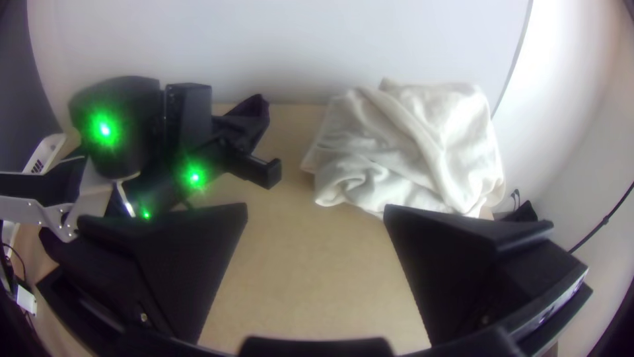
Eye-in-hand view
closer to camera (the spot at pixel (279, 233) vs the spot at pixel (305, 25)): the spot at pixel (279, 233)
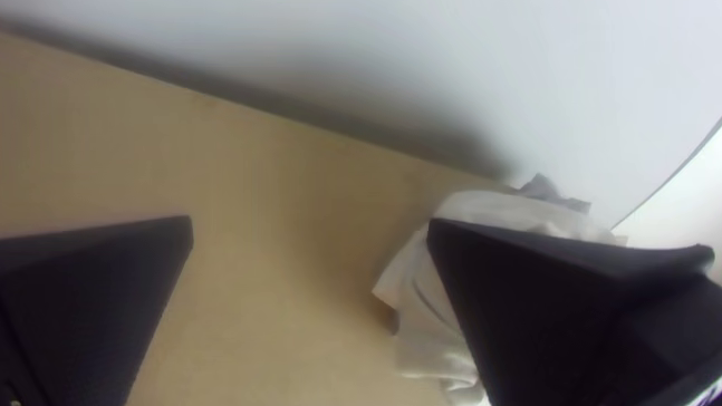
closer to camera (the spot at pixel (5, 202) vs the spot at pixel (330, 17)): the spot at pixel (5, 202)
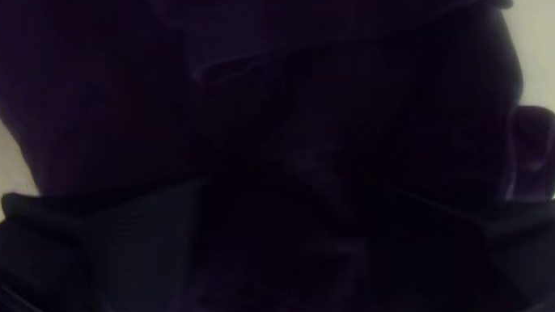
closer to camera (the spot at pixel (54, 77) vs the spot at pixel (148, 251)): the spot at pixel (148, 251)
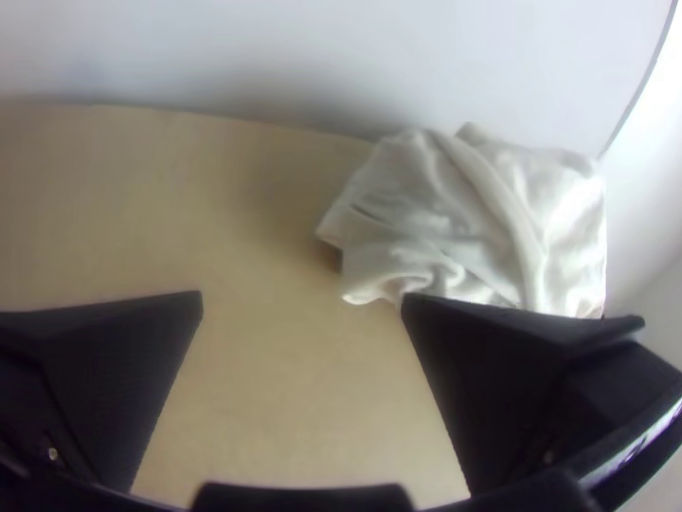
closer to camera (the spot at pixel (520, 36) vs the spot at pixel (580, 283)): the spot at pixel (580, 283)
